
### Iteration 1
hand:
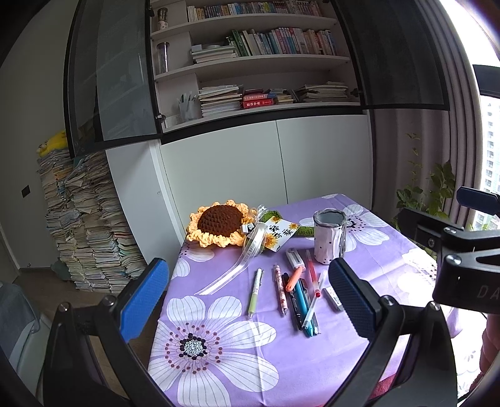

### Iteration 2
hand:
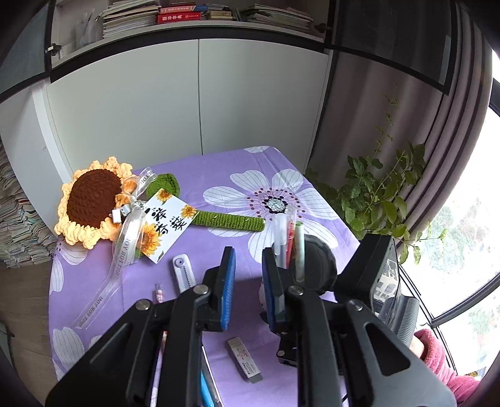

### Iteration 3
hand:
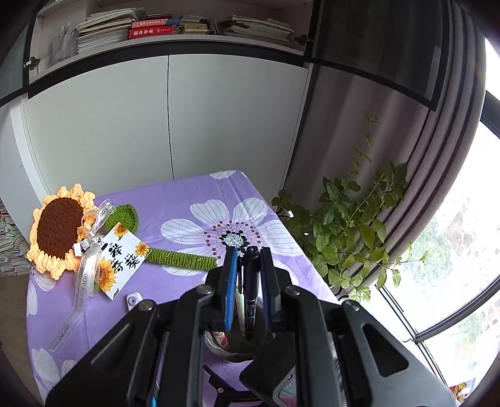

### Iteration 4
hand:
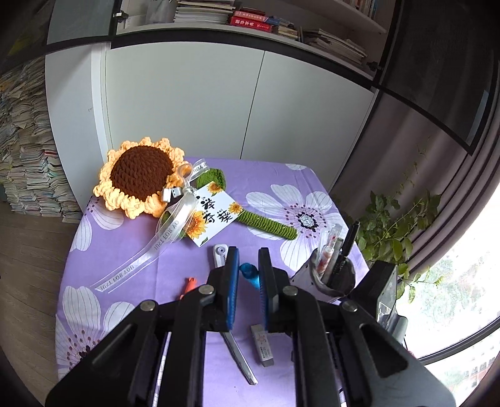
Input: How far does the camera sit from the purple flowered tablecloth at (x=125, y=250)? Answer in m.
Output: The depth is 0.270 m.
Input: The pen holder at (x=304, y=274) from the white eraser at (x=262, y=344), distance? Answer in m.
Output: About 0.115 m, straight-line.
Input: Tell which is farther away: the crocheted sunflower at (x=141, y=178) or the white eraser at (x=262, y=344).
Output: The crocheted sunflower is farther.
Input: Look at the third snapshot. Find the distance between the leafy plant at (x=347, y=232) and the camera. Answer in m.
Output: Close to 0.581 m.
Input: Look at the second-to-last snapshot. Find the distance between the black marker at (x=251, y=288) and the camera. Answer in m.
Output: The camera is 0.119 m from the black marker at (x=251, y=288).
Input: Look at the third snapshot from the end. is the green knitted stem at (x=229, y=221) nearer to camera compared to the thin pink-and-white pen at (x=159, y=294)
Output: Nope
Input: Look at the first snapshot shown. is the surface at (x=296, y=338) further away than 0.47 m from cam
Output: Nope
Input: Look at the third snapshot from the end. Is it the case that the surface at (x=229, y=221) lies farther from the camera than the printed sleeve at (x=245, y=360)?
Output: Yep
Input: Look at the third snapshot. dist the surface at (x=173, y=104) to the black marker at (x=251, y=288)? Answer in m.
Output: Roughly 0.587 m in a straight line.
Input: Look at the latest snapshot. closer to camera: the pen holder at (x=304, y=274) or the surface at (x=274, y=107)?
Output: Going with the pen holder at (x=304, y=274).
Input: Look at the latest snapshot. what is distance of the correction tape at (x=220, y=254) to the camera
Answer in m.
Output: 0.295 m from the camera.
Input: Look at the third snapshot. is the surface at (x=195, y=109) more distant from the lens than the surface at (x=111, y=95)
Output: Yep
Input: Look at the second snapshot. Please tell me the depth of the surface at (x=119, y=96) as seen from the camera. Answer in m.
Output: 0.415 m.
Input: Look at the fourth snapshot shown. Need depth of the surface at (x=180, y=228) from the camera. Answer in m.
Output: It's about 0.289 m away.
